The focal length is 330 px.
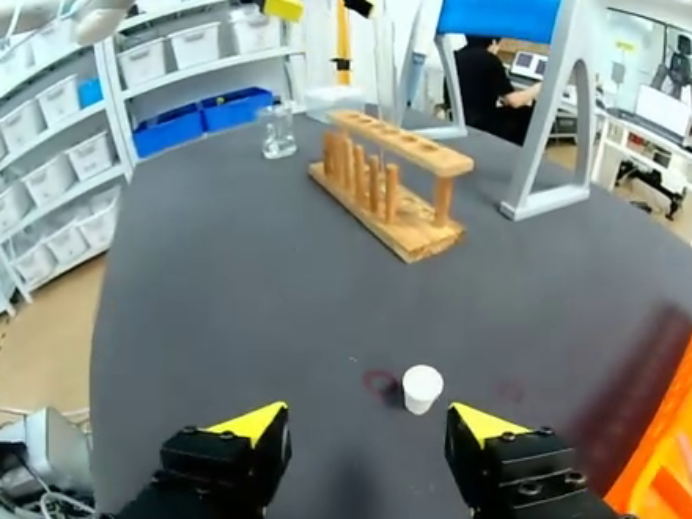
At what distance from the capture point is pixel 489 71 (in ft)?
4.764

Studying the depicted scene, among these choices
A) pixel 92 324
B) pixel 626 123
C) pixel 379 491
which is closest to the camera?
pixel 379 491

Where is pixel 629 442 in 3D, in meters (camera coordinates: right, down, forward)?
(0.179, 0.112, 0.127)

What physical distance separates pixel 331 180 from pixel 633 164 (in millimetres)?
3288

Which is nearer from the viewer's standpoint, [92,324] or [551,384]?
[551,384]

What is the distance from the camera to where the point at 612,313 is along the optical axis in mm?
213

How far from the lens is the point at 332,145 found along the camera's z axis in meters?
0.382

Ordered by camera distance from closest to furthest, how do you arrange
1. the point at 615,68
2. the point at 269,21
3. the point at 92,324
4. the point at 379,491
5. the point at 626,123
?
1. the point at 379,491
2. the point at 626,123
3. the point at 92,324
4. the point at 269,21
5. the point at 615,68

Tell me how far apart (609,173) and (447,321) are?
7.389ft

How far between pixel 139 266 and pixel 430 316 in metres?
0.314

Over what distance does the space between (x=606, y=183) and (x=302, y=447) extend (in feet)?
8.128

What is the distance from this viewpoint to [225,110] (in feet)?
5.418

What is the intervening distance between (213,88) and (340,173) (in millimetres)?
2229

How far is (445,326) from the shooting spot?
228mm

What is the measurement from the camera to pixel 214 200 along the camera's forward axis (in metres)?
0.433

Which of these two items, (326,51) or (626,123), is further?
(326,51)

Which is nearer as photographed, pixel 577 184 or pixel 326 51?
pixel 577 184

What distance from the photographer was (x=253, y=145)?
62.7cm

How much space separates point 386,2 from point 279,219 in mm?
2637

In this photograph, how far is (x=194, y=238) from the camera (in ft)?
1.179

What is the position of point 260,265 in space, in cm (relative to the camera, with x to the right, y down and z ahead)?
(-8.1, 0.4, 30.6)

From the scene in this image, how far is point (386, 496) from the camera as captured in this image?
13.9 cm

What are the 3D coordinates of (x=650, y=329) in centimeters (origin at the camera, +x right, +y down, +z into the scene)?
(26.0, 5.4, 19.0)
